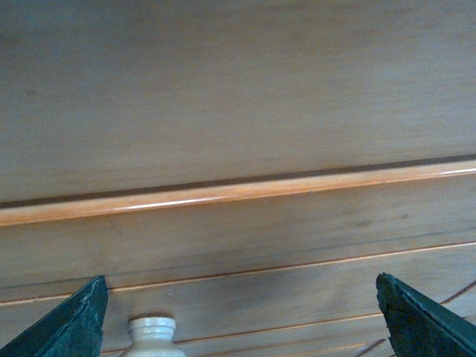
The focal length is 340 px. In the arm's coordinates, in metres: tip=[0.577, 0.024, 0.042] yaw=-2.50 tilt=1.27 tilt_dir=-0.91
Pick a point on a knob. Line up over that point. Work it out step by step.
Knob: pixel (150, 346)
Spot straight below the gripper: (234, 280)
Gap right in the picture ≈ -0.028 m
Gap up in the picture ≈ -0.011 m
Picture right, in the arm's axes = (cos(yaw), sin(yaw)) = (cos(-2.50), sin(-2.50)) = (-0.801, -0.598)
Picture up, in the arm's axes = (-sin(yaw), cos(yaw)) = (0.598, -0.801)
Move = gap right × picture right + gap up × picture up = -0.028 × (-0.801, -0.598) + (-0.011) × (0.598, -0.801) = (0.016, 0.026) m
Target = tip + move = (0.577, 0.024) + (0.016, 0.026) = (0.593, 0.050) m
Length of the move = √(0.016² + 0.026²) = 0.031 m
Lined up to begin with (within 0.02 m)? 0.031 ≥ 0.02, so no
